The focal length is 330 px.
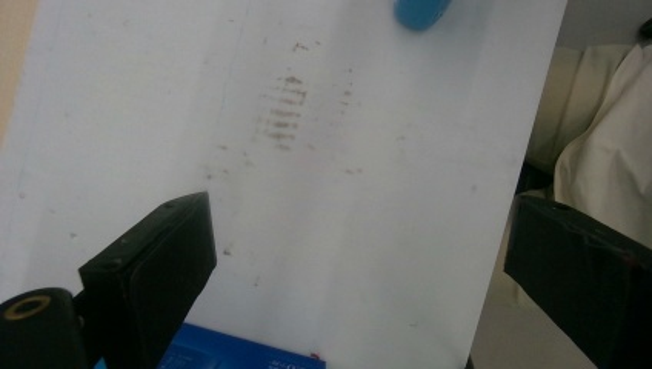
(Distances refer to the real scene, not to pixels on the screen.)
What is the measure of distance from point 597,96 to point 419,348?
38.8 centimetres

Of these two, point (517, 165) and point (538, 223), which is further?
point (517, 165)

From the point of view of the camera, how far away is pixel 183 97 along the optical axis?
328mm

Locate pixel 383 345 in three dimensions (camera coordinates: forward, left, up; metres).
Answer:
(0.326, -0.056, -0.157)

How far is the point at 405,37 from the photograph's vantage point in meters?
0.324

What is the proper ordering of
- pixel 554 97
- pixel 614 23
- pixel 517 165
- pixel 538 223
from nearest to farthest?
pixel 538 223 < pixel 517 165 < pixel 554 97 < pixel 614 23

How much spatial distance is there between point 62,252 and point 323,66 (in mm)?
320

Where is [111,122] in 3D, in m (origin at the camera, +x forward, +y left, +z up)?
(0.329, 0.214, 0.062)

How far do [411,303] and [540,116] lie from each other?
0.320 m

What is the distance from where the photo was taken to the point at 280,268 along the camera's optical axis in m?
0.327

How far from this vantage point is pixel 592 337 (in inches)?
2.63

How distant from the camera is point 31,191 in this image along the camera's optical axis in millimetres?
331

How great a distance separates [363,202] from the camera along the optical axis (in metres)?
0.326

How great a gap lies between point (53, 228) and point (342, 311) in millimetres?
300

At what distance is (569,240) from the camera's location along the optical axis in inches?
2.80

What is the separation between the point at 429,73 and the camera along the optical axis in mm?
324

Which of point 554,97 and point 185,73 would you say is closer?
point 185,73

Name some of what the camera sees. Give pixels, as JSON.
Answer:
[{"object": "bottle", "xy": [422, 11]}]
